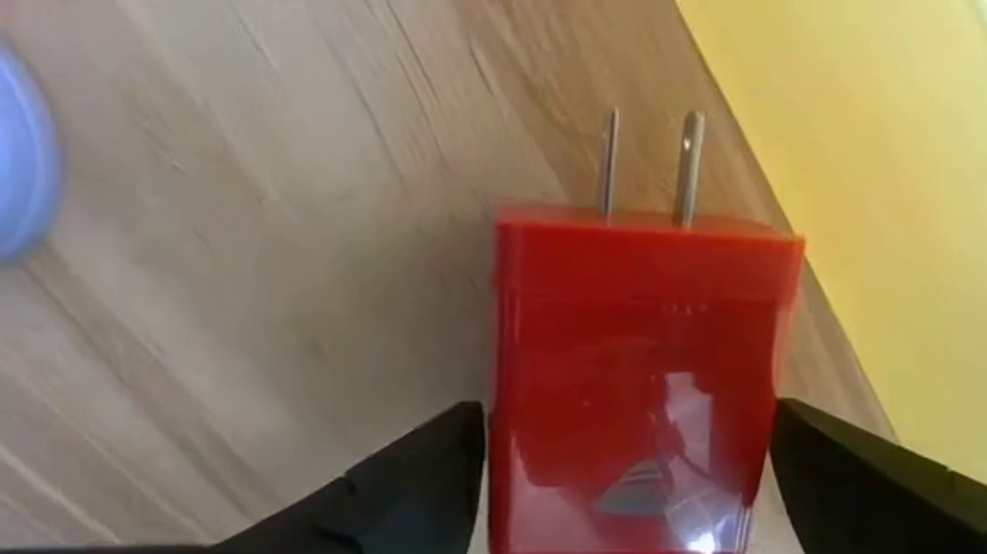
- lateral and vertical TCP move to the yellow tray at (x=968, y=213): Right: 0.067 m; up: 0.035 m.
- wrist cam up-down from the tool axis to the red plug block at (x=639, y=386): Up: 0.017 m.
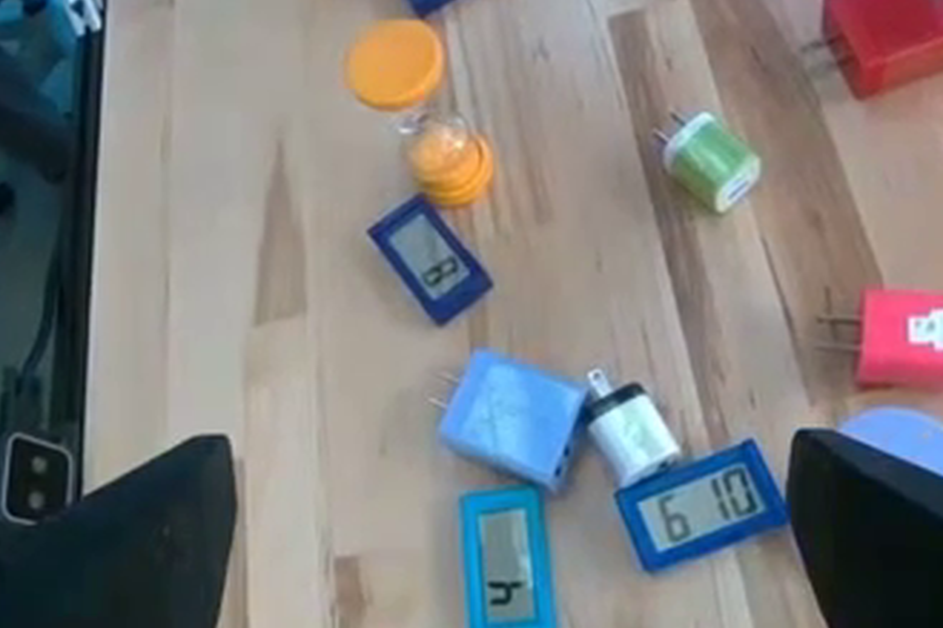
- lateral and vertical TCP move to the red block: Right: 0.201 m; up: 0.028 m.
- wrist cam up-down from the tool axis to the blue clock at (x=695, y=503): Down: 0.153 m.
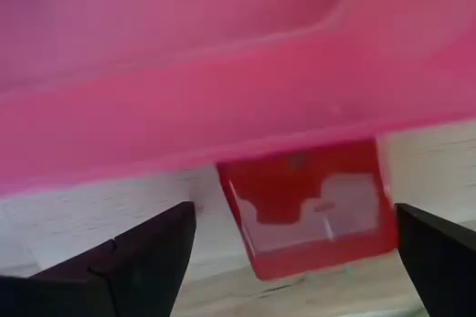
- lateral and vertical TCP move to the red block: Right: 0.003 m; up: 0.012 m.
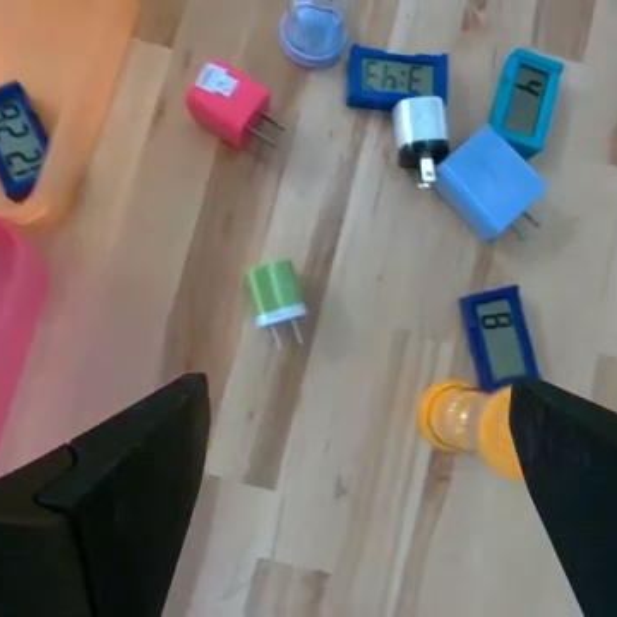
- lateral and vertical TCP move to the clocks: Right: 0.046 m; up: 0.076 m.
